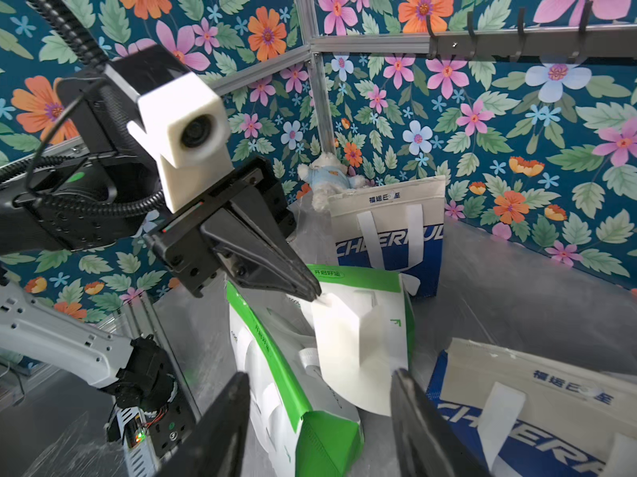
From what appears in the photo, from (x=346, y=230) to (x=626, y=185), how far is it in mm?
455

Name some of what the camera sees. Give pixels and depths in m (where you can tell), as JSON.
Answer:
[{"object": "back wall", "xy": [444, 119], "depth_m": 0.613}, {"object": "thin white rectangular paper receipt", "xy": [352, 350]}]

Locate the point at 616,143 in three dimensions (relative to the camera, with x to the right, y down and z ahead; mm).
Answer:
(466, -140, 425)

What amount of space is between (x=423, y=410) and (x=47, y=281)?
2.785 feet

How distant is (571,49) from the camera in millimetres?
389

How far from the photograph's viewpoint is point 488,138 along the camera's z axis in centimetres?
56.4

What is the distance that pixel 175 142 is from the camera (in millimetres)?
113

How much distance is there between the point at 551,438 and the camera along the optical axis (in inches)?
10.45

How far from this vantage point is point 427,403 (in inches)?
3.01

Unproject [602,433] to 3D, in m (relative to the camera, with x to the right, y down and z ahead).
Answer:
(0.238, 0.154, 0.234)

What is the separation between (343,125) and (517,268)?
1.968ft

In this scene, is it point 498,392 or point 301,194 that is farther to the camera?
point 301,194

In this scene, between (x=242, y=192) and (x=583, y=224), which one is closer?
(x=242, y=192)

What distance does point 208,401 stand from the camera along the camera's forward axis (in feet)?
1.723

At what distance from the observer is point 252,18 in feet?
2.154

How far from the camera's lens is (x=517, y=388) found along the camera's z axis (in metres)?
0.251

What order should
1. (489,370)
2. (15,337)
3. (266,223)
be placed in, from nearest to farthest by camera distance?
1. (266,223)
2. (489,370)
3. (15,337)

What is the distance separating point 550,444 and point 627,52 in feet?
1.514
